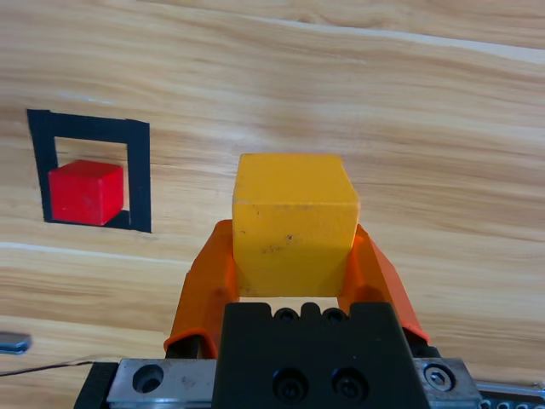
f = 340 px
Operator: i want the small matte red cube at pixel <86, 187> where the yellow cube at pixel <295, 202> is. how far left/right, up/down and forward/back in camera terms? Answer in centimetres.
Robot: 15.0 centimetres right, 1.5 centimetres down and 14.8 centimetres back
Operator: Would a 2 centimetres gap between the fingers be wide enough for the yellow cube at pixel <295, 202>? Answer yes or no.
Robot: no
